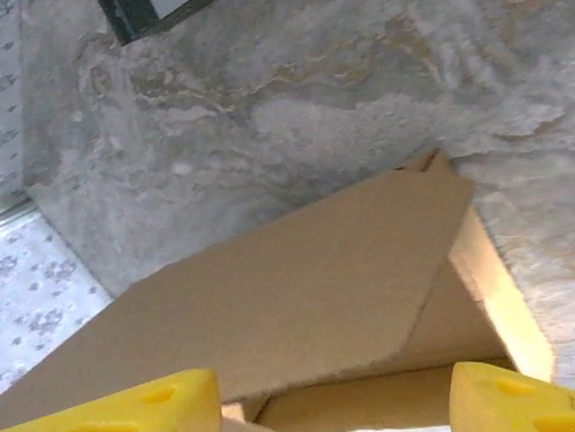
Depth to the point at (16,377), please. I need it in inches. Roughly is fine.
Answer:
Close to 31 in.
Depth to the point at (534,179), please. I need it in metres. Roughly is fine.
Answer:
It's 0.27 m away.
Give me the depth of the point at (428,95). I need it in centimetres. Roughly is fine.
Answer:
About 29 cm from the camera.
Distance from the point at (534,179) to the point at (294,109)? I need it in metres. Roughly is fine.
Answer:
My estimate is 0.17 m.
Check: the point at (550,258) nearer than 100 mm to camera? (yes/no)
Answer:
no
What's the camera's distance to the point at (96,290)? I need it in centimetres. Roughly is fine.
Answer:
It's about 90 cm away.
